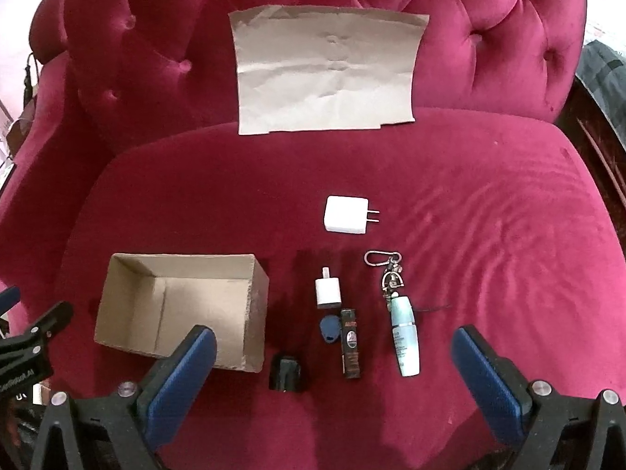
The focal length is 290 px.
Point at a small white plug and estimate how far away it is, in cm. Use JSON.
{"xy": [345, 214], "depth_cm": 35.4}
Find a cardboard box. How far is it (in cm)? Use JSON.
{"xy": [153, 298], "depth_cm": 33.4}
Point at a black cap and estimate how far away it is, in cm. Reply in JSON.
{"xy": [285, 378], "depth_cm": 26.8}
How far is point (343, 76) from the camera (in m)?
0.434
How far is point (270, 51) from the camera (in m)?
0.383
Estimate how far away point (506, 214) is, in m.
0.371
